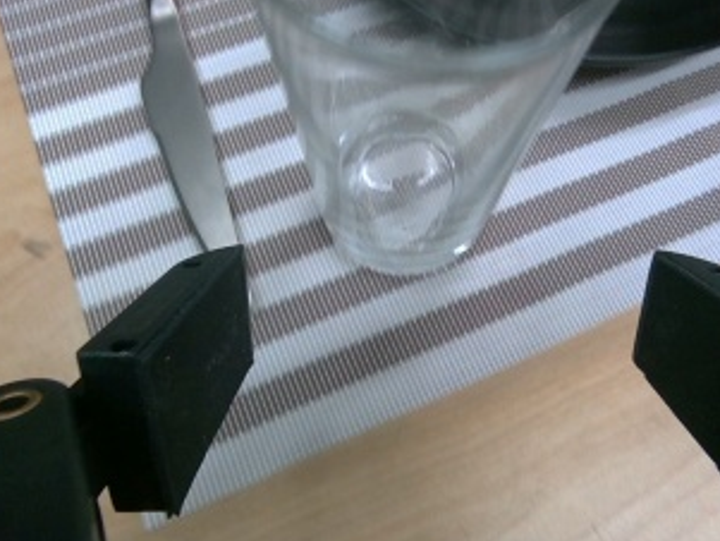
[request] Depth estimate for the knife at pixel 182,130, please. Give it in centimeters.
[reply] 19.0 centimeters
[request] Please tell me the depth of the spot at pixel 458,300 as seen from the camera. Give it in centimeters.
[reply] 17.0 centimeters
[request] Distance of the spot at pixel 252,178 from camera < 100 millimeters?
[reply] no
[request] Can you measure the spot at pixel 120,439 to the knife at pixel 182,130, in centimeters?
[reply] 14.2 centimeters
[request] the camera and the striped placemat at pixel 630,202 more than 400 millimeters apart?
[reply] no
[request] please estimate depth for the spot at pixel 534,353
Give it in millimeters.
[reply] 164 millimeters
